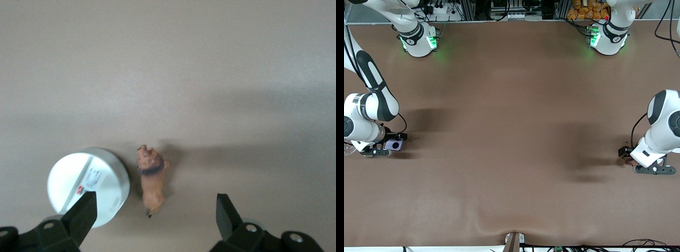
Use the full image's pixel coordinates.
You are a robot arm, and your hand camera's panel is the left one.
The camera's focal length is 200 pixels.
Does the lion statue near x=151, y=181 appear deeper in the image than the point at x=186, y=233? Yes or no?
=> No
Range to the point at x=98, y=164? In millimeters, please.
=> Maybe 295mm.
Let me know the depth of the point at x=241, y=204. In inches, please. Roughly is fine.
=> It's 12in away.
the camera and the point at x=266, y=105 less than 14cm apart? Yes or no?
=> No
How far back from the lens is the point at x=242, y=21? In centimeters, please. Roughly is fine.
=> Roughly 27cm.
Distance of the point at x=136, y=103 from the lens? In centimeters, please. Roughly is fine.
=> Depth: 31cm.
